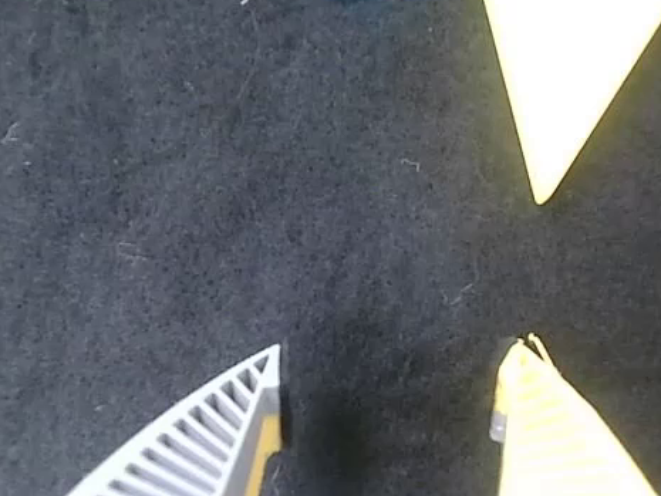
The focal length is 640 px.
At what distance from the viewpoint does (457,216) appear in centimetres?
13.8

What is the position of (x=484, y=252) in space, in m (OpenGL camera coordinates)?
(0.032, -0.001, -0.137)

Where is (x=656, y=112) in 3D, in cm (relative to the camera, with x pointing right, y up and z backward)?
(6.8, 2.8, -13.8)

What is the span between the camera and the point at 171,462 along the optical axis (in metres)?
0.093

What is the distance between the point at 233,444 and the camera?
9.9 centimetres

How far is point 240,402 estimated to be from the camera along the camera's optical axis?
4.35 inches

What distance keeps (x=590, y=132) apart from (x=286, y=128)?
6.4 centimetres

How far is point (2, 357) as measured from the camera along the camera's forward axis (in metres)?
0.141

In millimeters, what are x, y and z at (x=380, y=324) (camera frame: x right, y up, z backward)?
(11, -16, -136)

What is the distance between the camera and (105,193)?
0.475 ft

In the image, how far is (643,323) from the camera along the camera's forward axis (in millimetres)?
133

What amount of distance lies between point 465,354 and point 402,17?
7.5cm

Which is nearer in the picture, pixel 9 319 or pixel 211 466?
pixel 211 466

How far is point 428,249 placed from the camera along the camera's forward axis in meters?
0.138

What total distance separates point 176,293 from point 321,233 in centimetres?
3.4

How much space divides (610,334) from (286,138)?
79mm

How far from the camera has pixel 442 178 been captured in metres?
0.139

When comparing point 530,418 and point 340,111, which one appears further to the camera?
point 340,111

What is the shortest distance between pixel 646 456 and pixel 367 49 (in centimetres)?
10.3

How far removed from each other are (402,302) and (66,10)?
103 mm

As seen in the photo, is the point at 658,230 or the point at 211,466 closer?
the point at 211,466
